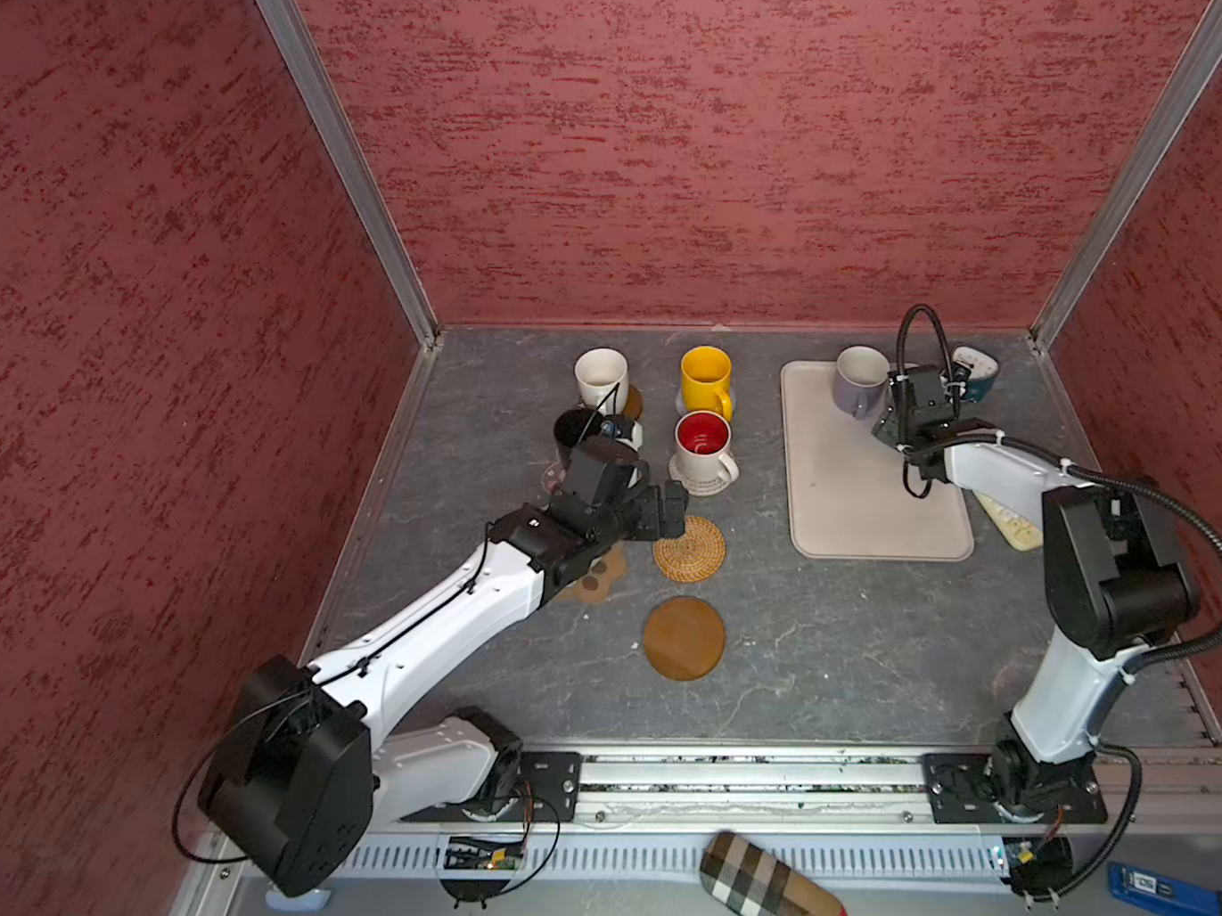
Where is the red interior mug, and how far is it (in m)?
(702, 437), 1.037 m
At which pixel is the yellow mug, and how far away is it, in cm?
(704, 370), 108.2 cm
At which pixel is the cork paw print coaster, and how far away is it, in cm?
(606, 569), 92.9 cm
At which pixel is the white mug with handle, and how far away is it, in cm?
(602, 373), 107.0 cm
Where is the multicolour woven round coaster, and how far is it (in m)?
(716, 486), 1.019 m
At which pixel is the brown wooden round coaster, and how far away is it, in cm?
(684, 637), 87.4 cm
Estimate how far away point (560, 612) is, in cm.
89.9
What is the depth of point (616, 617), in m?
0.895
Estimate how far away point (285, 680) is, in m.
0.424
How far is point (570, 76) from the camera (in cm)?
88.9
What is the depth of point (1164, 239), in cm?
95.7
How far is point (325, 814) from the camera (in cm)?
40.8
